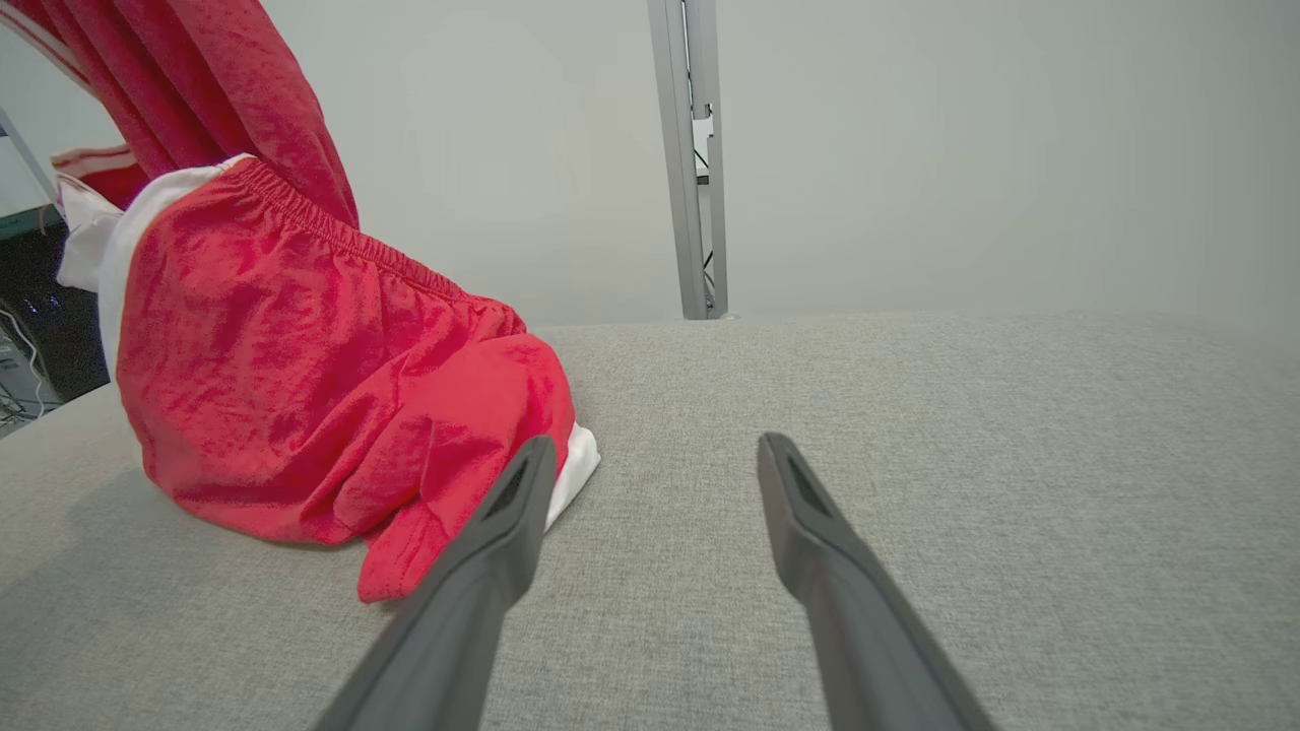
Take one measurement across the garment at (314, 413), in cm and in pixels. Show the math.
Actual size ~ 15.6 cm
Edge pixels: (245, 531), (407, 257)
Apparent size = sqrt((407 - 245)**2 + (531 - 257)**2) = 318 px
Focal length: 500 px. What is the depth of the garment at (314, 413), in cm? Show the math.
Depth = focal length * actual size / apparent size = 500 * 15.6 / 318 = 24.5 cm
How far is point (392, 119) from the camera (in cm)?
62.8
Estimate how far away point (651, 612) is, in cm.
18.6
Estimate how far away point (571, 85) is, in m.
0.581
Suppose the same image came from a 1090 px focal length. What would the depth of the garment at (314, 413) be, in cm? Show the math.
Depth = focal length * actual size / apparent size = 1090 * 15.6 / 318 = 53.5 cm
